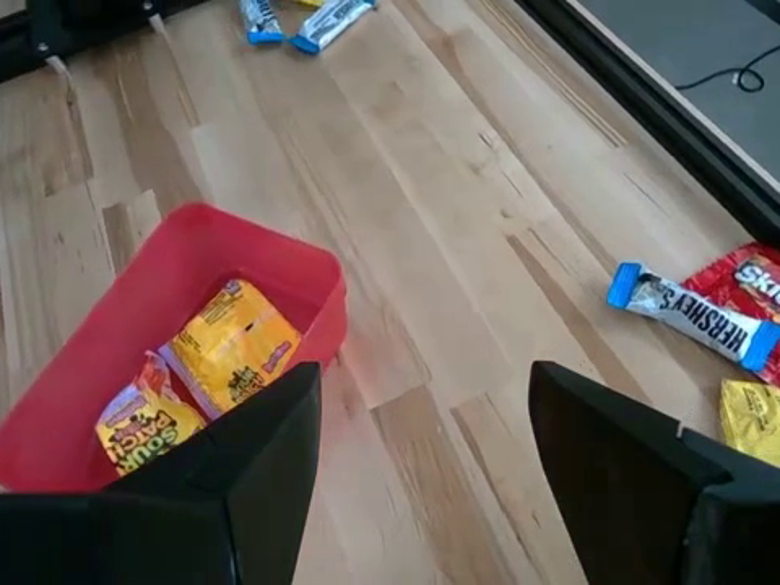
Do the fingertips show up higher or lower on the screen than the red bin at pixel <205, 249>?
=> In the picture, the fingertips appear lower than the red bin at pixel <205, 249>.
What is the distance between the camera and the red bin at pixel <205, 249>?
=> Maybe 0.353 m.
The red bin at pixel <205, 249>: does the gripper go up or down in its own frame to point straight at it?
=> Move down.
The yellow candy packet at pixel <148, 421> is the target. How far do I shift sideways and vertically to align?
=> 0.149 m left and 0.124 m down, roughly.
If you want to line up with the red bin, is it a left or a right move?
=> Left, that's it.
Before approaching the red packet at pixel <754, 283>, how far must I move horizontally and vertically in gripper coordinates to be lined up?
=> Shift 0.214 m right and 0.051 m down.
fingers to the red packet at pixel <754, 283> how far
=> 0.299 m from the fingertips.
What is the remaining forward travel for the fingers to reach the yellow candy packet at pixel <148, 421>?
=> 0.166 m along the approach axis.
